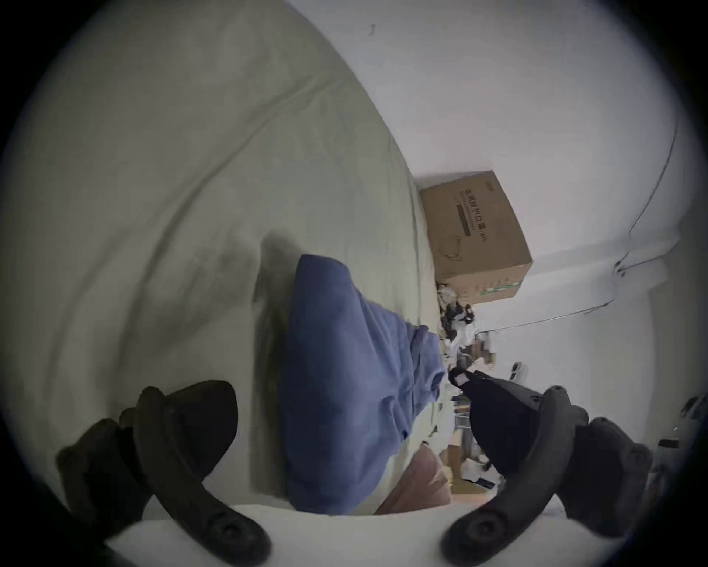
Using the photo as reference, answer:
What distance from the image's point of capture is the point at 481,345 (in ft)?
7.584

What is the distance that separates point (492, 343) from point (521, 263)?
2.768m

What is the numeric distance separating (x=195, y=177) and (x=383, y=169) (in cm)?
46.2

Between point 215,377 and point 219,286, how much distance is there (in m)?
0.049

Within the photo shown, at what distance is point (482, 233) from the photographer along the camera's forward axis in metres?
0.886

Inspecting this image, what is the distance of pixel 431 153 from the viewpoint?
900 mm

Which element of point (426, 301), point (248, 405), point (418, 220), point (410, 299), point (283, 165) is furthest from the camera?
point (418, 220)

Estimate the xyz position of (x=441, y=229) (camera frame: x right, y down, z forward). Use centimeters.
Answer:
(45.1, -28.5, 100.5)

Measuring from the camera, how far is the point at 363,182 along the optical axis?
319 millimetres

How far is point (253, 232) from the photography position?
126mm

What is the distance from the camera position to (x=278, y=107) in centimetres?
15.8

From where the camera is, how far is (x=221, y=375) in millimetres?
91

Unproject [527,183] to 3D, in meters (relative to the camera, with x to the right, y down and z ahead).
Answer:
(1.127, -0.657, 0.950)

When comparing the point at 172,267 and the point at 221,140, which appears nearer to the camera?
the point at 172,267

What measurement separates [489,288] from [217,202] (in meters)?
1.208

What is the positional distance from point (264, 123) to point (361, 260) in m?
0.187

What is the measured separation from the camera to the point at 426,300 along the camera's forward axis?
609mm

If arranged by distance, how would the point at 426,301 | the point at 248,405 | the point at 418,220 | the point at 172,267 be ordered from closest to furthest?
the point at 172,267 < the point at 248,405 < the point at 426,301 < the point at 418,220

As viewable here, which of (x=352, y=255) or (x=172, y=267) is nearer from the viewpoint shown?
(x=172, y=267)

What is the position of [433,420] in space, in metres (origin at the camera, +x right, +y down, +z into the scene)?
(0.250, 0.427, 0.542)

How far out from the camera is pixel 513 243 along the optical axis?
31.05 inches

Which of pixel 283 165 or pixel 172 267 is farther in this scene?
pixel 283 165

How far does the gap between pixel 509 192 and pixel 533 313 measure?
2605 mm
